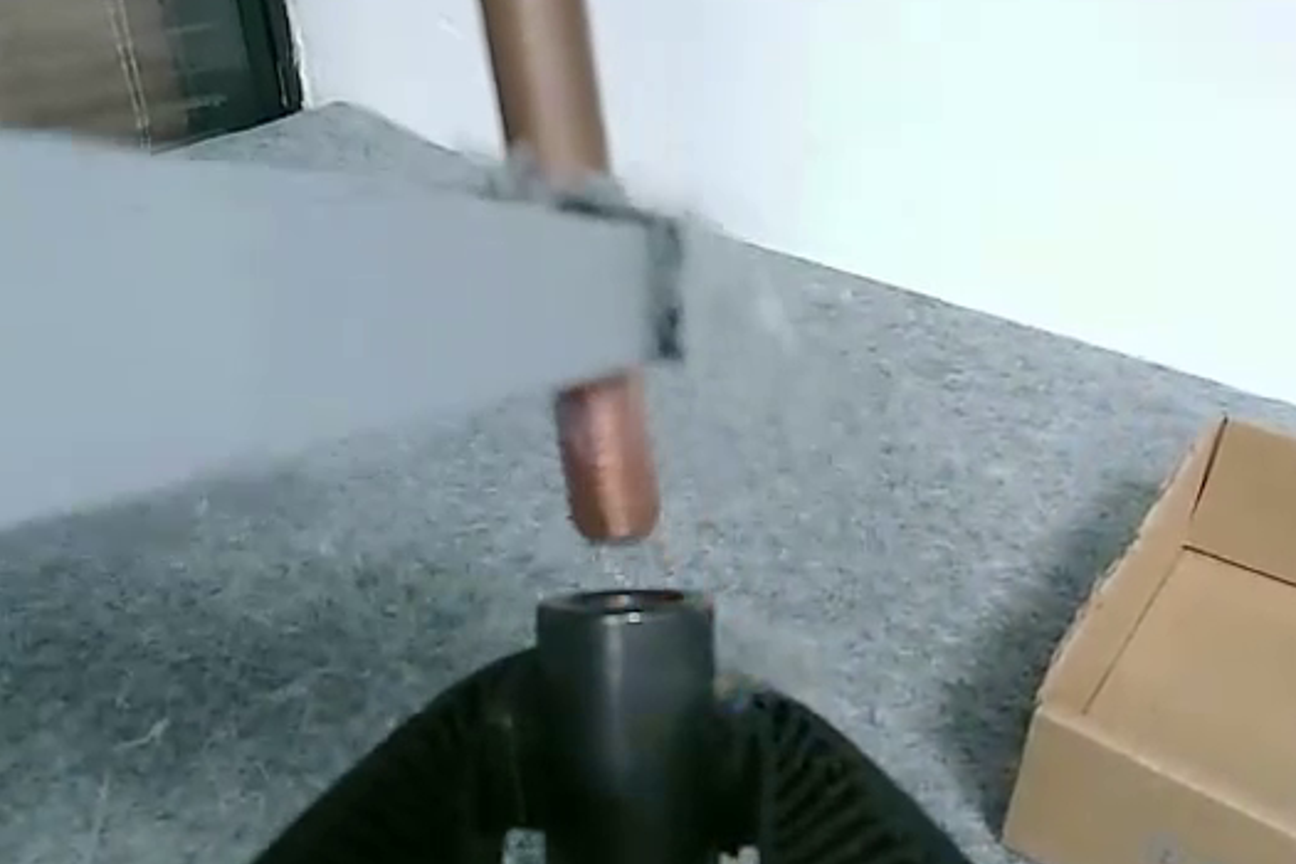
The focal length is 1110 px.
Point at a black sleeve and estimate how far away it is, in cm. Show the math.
Location: (620, 810)
Endpoints: (552, 781), (722, 773)
Size in the image = √((722 - 552)² + (781 - 773)²) = 170 px
Real size ≈ 1.7 cm
Depth = focal length · real size / size in the image = 1110 · 1.7 / 170 = 11.1 cm
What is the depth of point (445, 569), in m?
0.368
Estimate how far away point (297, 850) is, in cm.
9.1
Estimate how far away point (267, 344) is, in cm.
6.6
